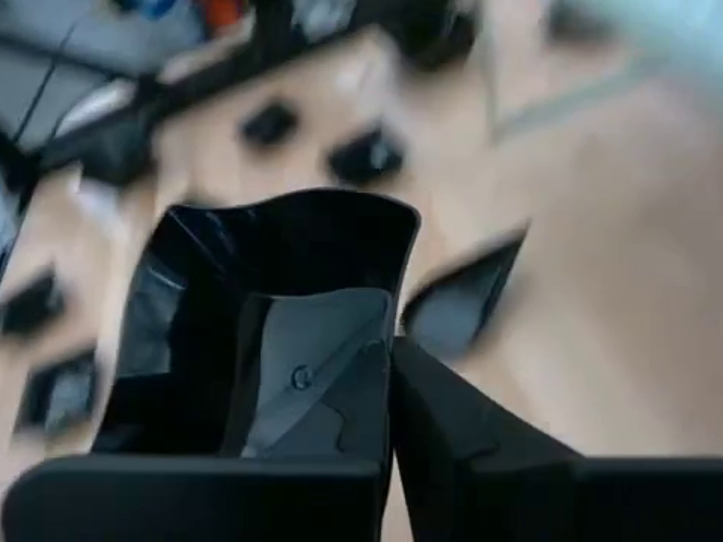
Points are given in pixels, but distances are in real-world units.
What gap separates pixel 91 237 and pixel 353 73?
12.38 inches

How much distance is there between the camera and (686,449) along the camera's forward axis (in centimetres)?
21.7

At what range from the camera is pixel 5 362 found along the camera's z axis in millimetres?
392

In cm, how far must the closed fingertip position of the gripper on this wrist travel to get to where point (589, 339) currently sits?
19.0

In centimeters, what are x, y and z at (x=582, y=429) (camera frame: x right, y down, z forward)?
(10.4, 7.5, 23.4)

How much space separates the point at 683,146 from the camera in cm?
32.0

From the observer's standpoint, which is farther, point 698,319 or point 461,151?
point 461,151

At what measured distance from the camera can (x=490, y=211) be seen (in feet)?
1.095

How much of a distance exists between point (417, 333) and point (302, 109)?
11.75 inches

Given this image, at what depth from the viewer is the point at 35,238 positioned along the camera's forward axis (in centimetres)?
50.4

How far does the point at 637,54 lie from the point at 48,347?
20.73 inches

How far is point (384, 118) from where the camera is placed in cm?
43.7

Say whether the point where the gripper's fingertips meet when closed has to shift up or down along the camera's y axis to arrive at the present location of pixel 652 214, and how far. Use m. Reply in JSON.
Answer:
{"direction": "up", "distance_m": 0.052}

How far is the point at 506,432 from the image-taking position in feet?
0.213

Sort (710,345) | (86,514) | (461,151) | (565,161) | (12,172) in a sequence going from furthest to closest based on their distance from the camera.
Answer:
(12,172) > (461,151) > (565,161) > (710,345) > (86,514)

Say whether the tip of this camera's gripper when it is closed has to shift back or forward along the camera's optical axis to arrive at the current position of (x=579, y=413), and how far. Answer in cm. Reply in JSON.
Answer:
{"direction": "forward", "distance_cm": 13.0}

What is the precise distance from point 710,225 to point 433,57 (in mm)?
273

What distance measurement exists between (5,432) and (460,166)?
393mm

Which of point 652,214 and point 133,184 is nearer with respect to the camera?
point 652,214

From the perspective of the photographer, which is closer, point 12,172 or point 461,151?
point 461,151

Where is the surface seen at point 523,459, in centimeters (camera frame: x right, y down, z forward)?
(1.9, 2.2, 5.8)

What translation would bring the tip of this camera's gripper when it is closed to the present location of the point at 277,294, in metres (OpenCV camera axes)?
(-0.030, -0.012, 0.039)

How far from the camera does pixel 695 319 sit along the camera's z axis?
9.88 inches

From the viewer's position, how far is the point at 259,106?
52.2cm

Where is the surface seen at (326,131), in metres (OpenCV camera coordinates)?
(-0.034, -0.130, 0.452)

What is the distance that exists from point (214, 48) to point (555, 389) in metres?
0.575

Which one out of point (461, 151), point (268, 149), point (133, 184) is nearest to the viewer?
point (461, 151)
